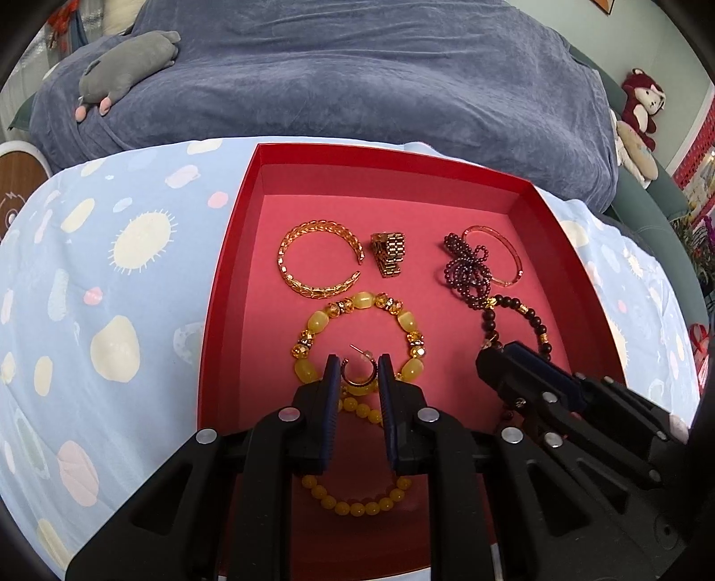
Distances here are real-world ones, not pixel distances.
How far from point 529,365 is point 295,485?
0.133m

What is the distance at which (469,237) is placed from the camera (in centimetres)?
21.6

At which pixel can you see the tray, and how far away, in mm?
[232,250], 130 mm

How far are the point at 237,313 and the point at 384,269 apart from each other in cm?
9.6

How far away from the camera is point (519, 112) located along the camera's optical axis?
0.640 meters

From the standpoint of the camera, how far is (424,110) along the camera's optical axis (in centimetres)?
57.3

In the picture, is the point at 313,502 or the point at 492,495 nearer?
the point at 492,495

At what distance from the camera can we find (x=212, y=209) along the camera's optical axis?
0.637 ft

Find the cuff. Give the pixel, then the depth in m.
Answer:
(319, 264), 0.178 m

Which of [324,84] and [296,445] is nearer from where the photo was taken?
[296,445]

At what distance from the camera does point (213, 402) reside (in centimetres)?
9.3

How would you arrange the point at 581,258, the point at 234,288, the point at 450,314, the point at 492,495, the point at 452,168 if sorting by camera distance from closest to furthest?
the point at 492,495, the point at 234,288, the point at 450,314, the point at 452,168, the point at 581,258

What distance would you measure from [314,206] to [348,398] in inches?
5.61

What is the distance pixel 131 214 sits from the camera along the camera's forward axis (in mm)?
181

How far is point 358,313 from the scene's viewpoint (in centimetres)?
16.5

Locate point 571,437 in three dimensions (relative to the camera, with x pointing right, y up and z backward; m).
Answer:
(0.080, -0.055, -0.068)

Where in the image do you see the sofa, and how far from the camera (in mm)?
(357, 81), 539 mm

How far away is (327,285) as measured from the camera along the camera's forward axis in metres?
0.171

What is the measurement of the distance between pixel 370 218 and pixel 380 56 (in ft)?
2.781

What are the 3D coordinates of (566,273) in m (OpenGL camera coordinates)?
(0.167, 0.013, -0.173)

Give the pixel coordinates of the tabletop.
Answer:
[111,313]

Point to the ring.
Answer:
[388,253]
